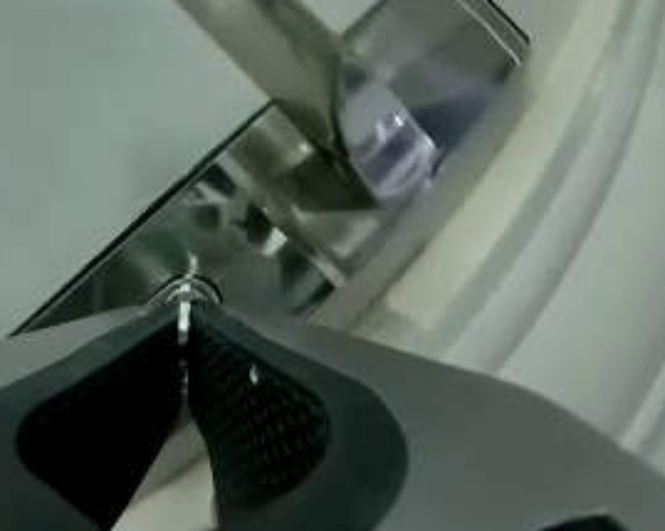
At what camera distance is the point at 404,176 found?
9.4 cm

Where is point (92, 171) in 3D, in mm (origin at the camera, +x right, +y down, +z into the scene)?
(-90, -32, 121)

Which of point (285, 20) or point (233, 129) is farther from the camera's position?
point (233, 129)

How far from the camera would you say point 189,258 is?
0.423 feet

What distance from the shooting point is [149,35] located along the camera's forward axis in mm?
120

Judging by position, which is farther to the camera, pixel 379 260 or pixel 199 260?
pixel 379 260

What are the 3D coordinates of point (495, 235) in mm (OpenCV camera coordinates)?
(58, -8, 143)

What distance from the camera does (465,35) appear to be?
160 mm

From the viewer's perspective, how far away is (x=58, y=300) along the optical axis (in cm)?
12.3

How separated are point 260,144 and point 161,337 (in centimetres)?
7.6

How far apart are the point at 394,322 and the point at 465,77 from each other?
4.20 inches

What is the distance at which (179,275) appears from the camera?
129mm

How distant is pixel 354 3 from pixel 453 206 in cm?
9.9

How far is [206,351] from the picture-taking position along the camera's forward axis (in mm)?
106

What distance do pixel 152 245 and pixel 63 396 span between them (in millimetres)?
74

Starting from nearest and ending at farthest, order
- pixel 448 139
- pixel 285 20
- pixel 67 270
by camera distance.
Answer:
pixel 285 20 < pixel 67 270 < pixel 448 139

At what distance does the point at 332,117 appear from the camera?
0.080 meters

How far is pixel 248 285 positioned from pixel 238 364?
4.2 centimetres

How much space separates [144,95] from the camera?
12.3 cm

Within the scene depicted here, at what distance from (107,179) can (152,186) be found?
0.019m

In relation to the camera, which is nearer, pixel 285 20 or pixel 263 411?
pixel 285 20

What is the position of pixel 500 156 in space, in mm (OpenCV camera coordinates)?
(76, -43, 169)

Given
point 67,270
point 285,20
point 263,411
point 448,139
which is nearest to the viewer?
point 285,20
